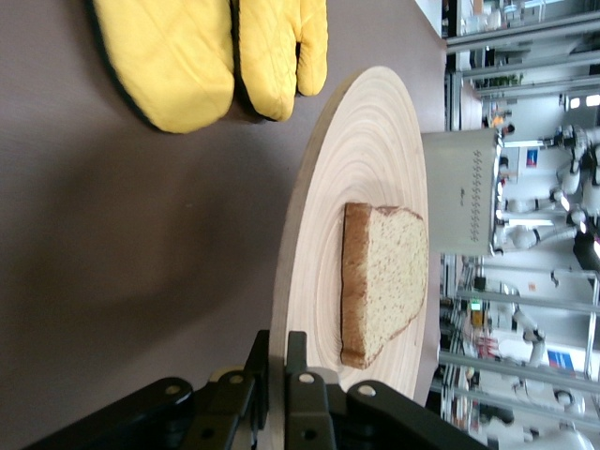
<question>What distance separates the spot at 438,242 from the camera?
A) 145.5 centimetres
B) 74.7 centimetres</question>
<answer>B) 74.7 centimetres</answer>
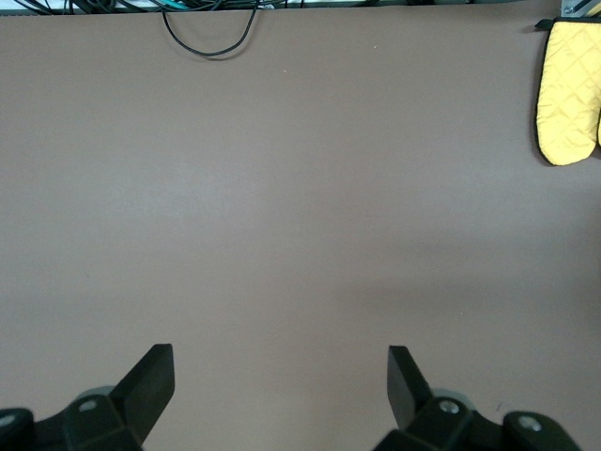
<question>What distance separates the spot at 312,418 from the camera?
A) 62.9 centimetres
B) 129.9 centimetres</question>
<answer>A) 62.9 centimetres</answer>
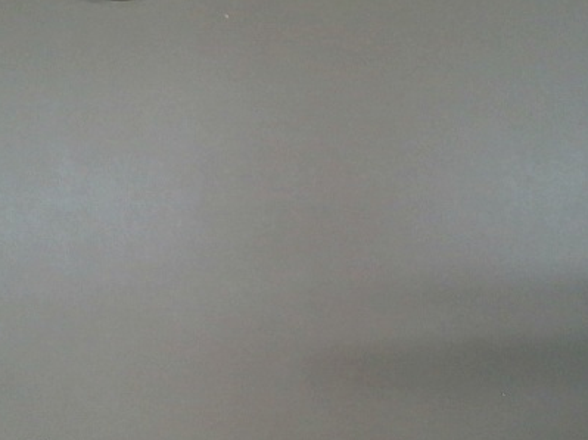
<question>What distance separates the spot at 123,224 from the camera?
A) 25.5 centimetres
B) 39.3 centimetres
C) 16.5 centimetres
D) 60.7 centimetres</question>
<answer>D) 60.7 centimetres</answer>
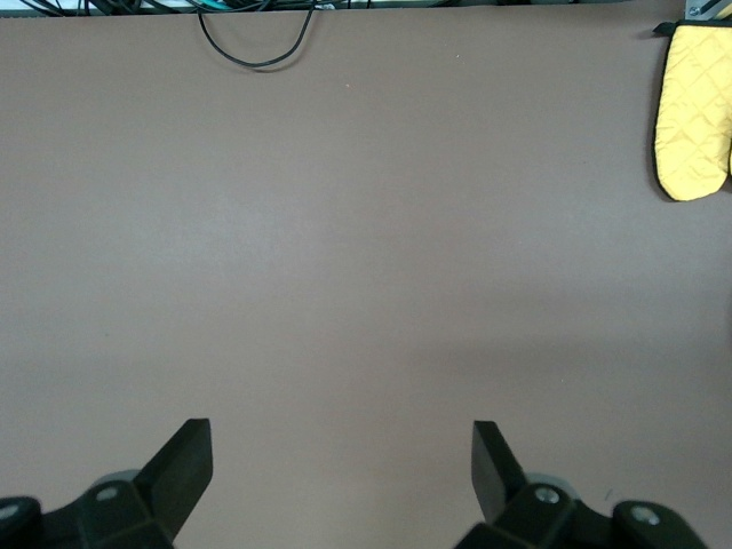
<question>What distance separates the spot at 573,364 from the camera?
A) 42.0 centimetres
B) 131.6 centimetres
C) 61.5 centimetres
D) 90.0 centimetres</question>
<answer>C) 61.5 centimetres</answer>
